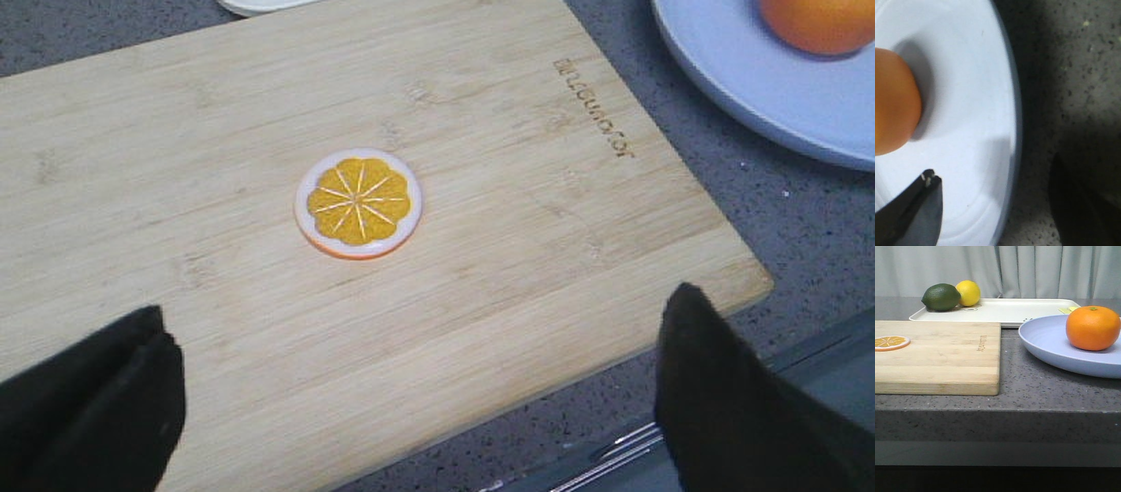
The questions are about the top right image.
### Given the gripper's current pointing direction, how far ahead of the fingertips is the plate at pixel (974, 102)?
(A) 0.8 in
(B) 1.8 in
B

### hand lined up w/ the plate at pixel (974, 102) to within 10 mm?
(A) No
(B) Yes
A

